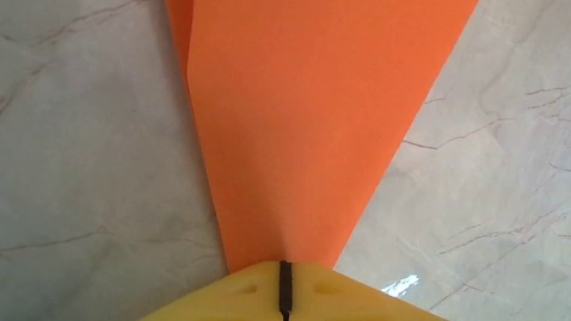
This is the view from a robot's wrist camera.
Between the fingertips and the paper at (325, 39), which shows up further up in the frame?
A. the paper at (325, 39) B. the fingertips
A. the paper at (325, 39)
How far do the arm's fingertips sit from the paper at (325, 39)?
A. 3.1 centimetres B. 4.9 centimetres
B. 4.9 centimetres
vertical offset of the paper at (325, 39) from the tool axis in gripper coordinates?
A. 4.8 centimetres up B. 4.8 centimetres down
A. 4.8 centimetres up
